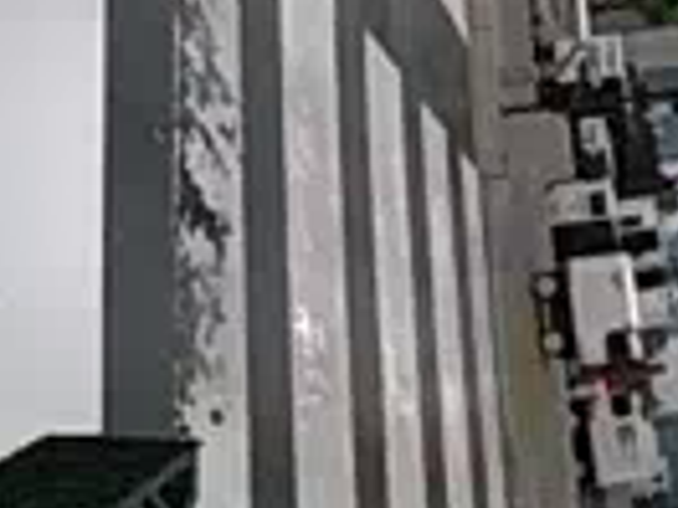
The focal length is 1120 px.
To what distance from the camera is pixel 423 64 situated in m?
5.509

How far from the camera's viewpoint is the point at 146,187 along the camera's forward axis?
8.484 ft

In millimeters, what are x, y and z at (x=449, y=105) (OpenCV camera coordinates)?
(604, -813, 6105)

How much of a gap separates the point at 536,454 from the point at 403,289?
9.471 feet

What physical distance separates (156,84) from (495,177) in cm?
449.5

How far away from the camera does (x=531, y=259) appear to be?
26.364 ft

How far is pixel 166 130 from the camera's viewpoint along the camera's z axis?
2704 mm

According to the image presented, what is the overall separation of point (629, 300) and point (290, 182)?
452.4 cm

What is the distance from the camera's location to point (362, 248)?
4.167 m

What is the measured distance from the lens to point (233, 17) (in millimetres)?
3164

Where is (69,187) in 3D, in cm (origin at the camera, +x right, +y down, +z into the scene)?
(-15.9, -4.3, 73.9)

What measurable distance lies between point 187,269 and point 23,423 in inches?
81.60

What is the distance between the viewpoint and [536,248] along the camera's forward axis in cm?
845.5

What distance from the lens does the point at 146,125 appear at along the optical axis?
2.609 meters

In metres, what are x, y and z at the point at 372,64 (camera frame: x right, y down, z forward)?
(0.140, -0.767, 4.546)

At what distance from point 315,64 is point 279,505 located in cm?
147.3

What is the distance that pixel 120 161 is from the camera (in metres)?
2.470
